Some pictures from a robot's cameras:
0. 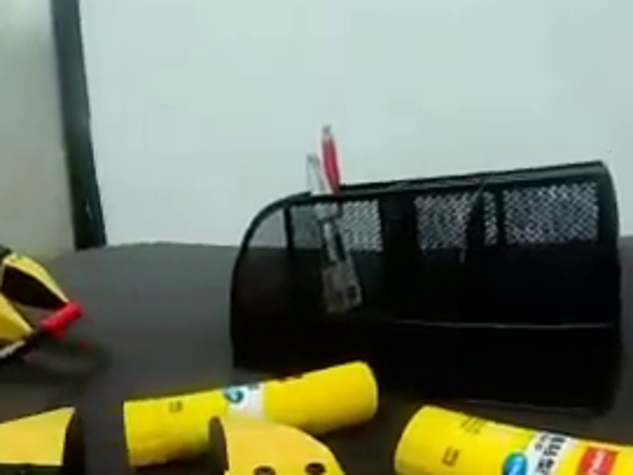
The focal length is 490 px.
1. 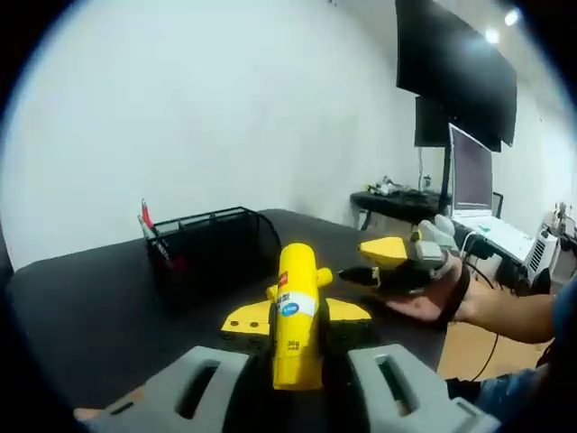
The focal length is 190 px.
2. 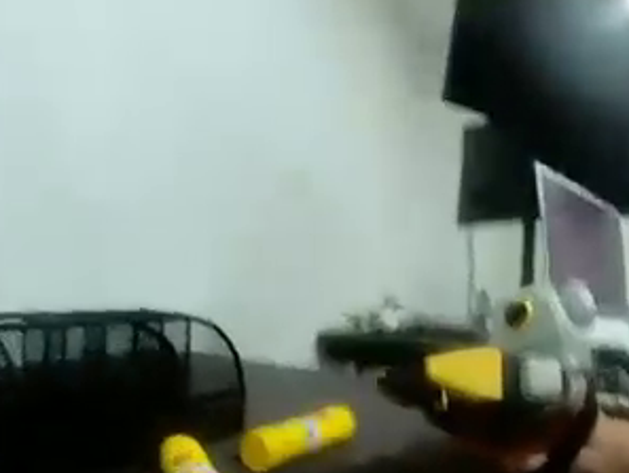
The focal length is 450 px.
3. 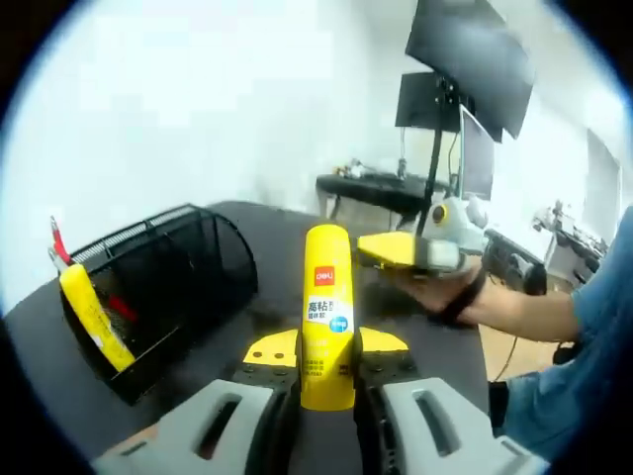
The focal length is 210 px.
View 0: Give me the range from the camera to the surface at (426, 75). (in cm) 59.7 centimeters
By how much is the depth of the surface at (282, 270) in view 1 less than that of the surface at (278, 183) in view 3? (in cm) 77.3 centimeters
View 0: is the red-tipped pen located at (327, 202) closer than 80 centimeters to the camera Yes
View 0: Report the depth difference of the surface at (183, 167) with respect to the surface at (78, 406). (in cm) 58.2 centimeters
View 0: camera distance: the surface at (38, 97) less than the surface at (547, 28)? No
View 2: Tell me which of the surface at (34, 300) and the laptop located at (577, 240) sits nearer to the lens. The surface at (34, 300)
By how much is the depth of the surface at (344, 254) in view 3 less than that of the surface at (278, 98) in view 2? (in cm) 107.7 centimeters
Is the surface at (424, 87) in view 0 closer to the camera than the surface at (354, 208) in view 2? Yes
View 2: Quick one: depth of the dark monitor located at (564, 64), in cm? 63.9 centimeters
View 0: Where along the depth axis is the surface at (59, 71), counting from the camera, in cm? 90.3 centimeters
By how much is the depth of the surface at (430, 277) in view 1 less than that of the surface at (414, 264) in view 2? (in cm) 221.2 centimeters
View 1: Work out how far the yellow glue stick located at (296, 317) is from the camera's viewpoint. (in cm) 9.9 centimeters
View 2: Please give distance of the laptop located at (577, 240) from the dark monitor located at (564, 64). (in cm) 29.8 centimeters
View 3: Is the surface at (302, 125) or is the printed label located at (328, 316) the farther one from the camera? The surface at (302, 125)
